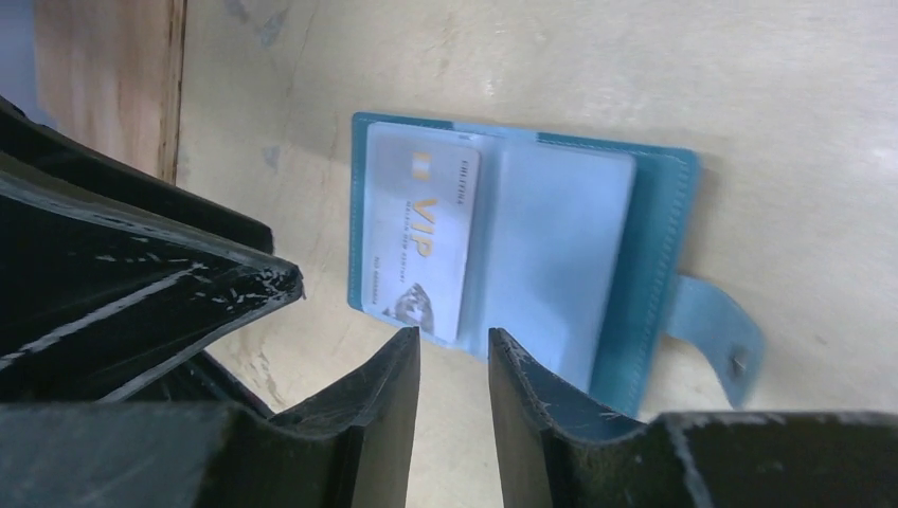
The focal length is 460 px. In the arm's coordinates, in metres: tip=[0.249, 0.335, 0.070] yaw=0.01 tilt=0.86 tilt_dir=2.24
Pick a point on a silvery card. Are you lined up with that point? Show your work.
Silvery card: pixel (421, 168)
Spot straight below the gripper: (522, 307)
Gap right in the image ≈ -0.047 m
Gap up in the image ≈ 0.056 m
Image right, in the arm's axes = (cos(yaw), sin(yaw)) = (cos(0.01), sin(0.01)) = (1.000, 0.010)
Image up, in the arm's axes = (-sin(yaw), cos(yaw)) = (-0.010, 1.000)
Move = gap right × image right + gap up × image up = -0.047 × (1.000, 0.010) + 0.056 × (-0.010, 1.000) = (-0.048, 0.056) m
New position = tip + move = (0.249, 0.335) + (-0.048, 0.056) = (0.201, 0.391) m
Distance to move = √((-0.048)² + 0.056²) = 0.074 m
Lined up (within 0.02 m)? 0.074 ≥ 0.02, so no
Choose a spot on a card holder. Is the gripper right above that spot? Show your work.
Card holder: pixel (553, 248)
Spot straight below the gripper: (522, 307)
Gap right in the image ≈ 0.012 m
Gap up in the image ≈ 0.026 m
Image right, in the arm's axes = (cos(yaw), sin(yaw)) = (cos(0.01), sin(0.01)) = (1.000, 0.010)
Image up, in the arm's axes = (-sin(yaw), cos(yaw)) = (-0.010, 1.000)
Move = gap right × image right + gap up × image up = 0.012 × (1.000, 0.010) + 0.026 × (-0.010, 1.000) = (0.012, 0.026) m
New position = tip + move = (0.249, 0.335) + (0.012, 0.026) = (0.261, 0.361) m
Distance to move = √(0.012² + 0.026²) = 0.029 m
Lined up (within 0.02 m)? 0.029 ≥ 0.02, so no
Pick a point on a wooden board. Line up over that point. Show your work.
Wooden board: pixel (110, 41)
Spot straight below the gripper: (522, 307)
Gap right in the image ≈ -0.330 m
Gap up in the image ≈ 0.151 m
Image right, in the arm's axes = (cos(yaw), sin(yaw)) = (cos(0.01), sin(0.01)) = (1.000, 0.010)
Image up, in the arm's axes = (-sin(yaw), cos(yaw)) = (-0.010, 1.000)
Move = gap right × image right + gap up × image up = -0.330 × (1.000, 0.010) + 0.151 × (-0.010, 1.000) = (-0.332, 0.148) m
New position = tip + move = (0.249, 0.335) + (-0.332, 0.148) = (-0.083, 0.483) m
Distance to move = √((-0.332)² + 0.148²) = 0.363 m
Lined up already (within 0.02 m)? 0.363 ≥ 0.02, so no
